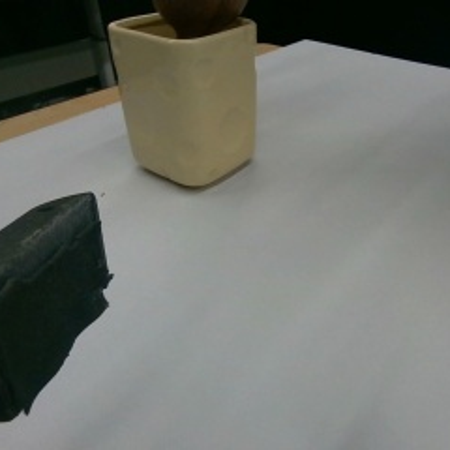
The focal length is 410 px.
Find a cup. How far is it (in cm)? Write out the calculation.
Pixel: (186, 104)
Endpoints: (182, 28), (192, 185)
Apparent size = sqrt((192 - 182)^2 + (185 - 28)^2) = 157 px
Physical size ≈ 10.9 cm
Depth = focal length * physical size / apparent size = 410 * 10.9 / 157 = 28.5 cm
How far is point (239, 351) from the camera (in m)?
0.200
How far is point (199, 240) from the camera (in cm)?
26.7
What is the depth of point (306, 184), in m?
0.327
